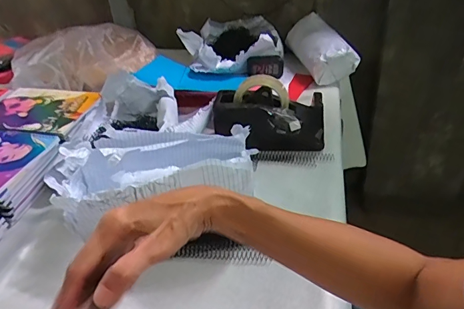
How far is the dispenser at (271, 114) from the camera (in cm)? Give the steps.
Edges: (213, 112), (323, 112)
Physical span ≈ 20.3 cm
Apparent span = 323 − 213 = 110 px
Focal length ≈ 390 px
Distance from the camera = focal length × physical span / apparent span = 390 × 20.3 / 110 = 72.0 cm
